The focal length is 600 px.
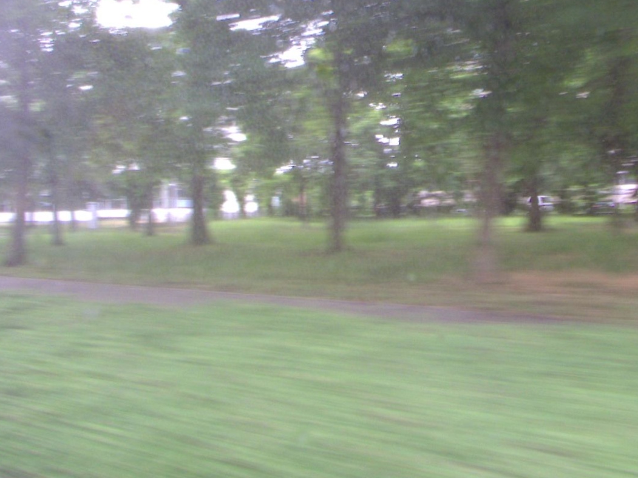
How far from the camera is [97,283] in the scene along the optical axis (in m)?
11.3

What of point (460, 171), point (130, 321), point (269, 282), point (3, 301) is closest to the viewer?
point (130, 321)

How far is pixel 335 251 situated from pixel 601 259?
701cm

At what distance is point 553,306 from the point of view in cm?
735

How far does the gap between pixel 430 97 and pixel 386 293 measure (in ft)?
19.0

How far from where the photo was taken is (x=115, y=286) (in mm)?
10861

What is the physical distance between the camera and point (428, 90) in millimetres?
10874

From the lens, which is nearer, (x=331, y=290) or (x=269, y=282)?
(x=331, y=290)

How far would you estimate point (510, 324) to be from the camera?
668cm

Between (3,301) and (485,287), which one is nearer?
(3,301)

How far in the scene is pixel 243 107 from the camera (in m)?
8.25

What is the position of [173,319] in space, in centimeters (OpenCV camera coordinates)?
(-133, 72, 579)

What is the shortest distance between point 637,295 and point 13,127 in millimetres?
14739

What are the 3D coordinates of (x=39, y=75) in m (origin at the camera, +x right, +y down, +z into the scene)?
(-7.43, -4.23, 16.94)

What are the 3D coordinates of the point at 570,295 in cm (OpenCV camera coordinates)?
(347, 74, 789)

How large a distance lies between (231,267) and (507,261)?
5.32 meters

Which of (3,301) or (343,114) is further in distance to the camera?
(343,114)

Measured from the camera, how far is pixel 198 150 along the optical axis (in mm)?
17852

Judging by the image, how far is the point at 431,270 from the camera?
33.8ft

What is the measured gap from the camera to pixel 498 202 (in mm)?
9002

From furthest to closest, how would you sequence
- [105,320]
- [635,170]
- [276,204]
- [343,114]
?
[276,204], [635,170], [343,114], [105,320]

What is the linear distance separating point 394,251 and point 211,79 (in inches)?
313

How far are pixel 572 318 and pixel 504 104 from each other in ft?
10.6
